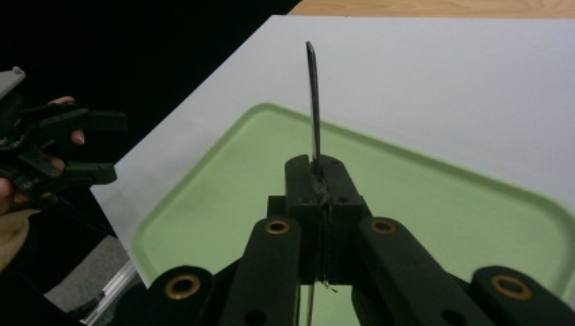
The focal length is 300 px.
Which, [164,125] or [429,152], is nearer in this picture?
[429,152]

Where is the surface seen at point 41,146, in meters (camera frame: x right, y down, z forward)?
(-0.260, -0.018, 0.310)

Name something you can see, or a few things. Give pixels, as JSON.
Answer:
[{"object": "handle", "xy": [312, 102]}]

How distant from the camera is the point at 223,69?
57.0cm

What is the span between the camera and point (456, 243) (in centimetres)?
22.8

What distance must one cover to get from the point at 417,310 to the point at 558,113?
0.310 metres

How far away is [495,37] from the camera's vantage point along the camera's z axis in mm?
339

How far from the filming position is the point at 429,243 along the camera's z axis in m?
0.237

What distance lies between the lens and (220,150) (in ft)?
1.386

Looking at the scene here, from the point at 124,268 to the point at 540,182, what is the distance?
1.413 m

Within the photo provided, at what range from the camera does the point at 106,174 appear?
288 millimetres

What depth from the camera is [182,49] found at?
955 mm

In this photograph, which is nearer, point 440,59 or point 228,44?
point 440,59

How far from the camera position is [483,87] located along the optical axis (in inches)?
12.05

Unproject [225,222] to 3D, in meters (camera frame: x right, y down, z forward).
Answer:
(-0.071, 0.069, 0.340)

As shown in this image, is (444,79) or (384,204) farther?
(444,79)

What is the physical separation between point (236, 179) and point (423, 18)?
0.345 metres

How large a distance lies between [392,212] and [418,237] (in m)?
0.030
